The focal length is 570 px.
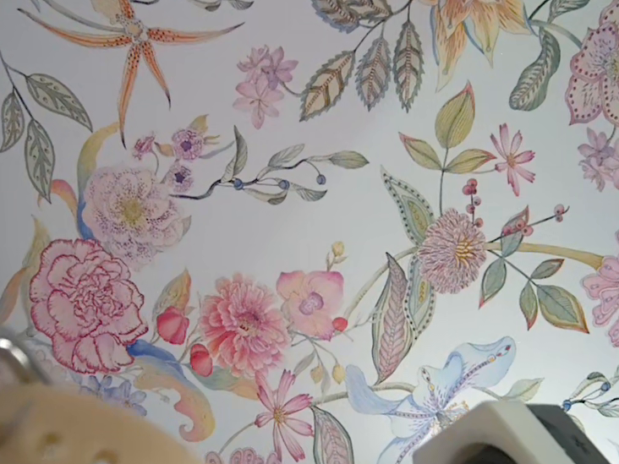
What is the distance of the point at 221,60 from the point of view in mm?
725

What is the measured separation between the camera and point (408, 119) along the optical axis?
30.12 inches

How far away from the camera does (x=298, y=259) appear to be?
2.361 ft

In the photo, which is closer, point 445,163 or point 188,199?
point 188,199

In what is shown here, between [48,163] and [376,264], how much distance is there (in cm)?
41.6

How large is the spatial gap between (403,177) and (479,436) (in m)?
0.636

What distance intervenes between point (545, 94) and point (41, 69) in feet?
2.092

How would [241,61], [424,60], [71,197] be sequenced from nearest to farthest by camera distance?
[71,197]
[241,61]
[424,60]

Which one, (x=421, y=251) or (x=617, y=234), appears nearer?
(x=421, y=251)

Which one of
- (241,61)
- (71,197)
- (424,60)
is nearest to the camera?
(71,197)

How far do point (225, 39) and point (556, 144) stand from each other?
45.1cm

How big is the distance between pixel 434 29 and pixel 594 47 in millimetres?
223

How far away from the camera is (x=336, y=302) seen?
2.377 feet

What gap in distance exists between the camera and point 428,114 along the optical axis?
2.528 ft

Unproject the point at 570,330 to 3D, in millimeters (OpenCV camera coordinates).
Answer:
(349, 129, 777)

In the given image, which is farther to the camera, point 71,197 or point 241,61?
point 241,61

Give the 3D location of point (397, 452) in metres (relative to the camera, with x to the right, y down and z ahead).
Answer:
(0.113, 0.271, 0.722)

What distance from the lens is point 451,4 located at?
79.0 cm

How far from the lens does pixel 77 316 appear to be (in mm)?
660

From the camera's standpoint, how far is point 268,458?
689 millimetres

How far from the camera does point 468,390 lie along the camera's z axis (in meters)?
0.746

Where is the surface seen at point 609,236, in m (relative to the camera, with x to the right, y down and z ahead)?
(0.403, 0.010, 0.798)

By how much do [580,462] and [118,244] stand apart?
0.618 metres
